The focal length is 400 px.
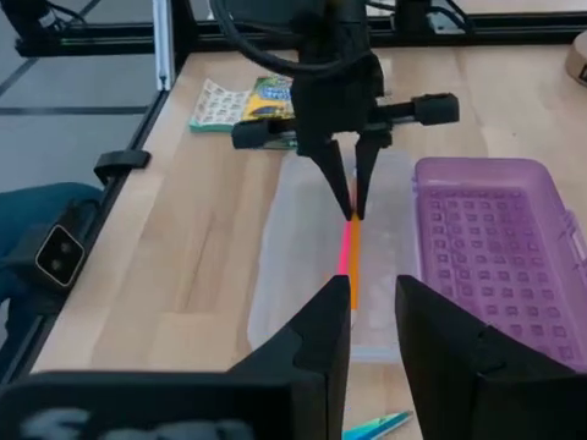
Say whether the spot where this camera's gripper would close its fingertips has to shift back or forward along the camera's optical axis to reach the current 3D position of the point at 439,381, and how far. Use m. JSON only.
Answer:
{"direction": "back", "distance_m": 0.036}

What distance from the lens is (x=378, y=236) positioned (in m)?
0.38

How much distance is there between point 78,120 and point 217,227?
1967 millimetres

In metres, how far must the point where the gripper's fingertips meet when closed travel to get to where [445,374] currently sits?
0.04

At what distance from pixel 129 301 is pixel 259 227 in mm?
135

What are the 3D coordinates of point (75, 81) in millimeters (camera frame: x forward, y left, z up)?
(2302, 1194, 764)

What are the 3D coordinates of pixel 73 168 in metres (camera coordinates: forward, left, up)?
(1.808, 0.942, 0.225)

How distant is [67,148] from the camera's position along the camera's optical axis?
190.6 centimetres

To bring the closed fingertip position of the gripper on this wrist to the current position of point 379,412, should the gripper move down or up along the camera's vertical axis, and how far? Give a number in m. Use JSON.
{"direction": "down", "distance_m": 0.120}

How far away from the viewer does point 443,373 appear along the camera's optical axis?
6.9 centimetres

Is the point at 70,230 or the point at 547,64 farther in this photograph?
the point at 547,64

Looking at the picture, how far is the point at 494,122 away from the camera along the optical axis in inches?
18.56

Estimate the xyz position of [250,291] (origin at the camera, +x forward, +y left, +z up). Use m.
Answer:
(0.358, 0.038, -0.064)

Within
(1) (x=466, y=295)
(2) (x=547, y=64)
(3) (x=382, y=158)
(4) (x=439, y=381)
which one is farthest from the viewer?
(2) (x=547, y=64)

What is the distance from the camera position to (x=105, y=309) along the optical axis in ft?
1.19

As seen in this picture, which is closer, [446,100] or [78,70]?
[446,100]

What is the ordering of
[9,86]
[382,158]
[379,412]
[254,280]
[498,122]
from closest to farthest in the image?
[379,412], [254,280], [382,158], [498,122], [9,86]

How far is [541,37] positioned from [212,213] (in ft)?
1.84

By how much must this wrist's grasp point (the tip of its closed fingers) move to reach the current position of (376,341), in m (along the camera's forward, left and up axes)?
(0.203, -0.045, -0.078)

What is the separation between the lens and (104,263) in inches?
15.63

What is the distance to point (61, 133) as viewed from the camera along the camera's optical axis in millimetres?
1990

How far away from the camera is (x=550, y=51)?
562mm

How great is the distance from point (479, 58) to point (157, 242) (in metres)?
0.52

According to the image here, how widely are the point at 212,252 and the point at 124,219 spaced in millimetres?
110

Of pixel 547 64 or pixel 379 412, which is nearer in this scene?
pixel 379 412

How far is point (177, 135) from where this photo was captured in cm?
51.6

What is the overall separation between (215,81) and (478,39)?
406 millimetres
